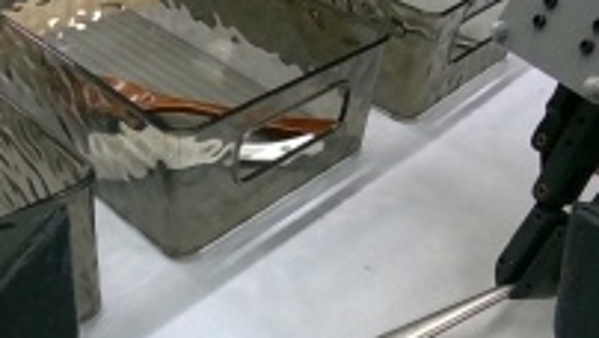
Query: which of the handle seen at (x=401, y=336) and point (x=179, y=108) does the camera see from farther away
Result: point (x=179, y=108)
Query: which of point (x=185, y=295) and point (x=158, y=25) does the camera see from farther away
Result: point (x=158, y=25)
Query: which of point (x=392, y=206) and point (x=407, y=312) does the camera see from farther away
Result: point (x=392, y=206)
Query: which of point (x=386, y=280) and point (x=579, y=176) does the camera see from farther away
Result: point (x=386, y=280)
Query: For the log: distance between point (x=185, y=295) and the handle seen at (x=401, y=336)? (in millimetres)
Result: 98
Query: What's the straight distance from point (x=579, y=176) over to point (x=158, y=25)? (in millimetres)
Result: 333
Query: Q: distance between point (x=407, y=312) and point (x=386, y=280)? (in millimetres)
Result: 21
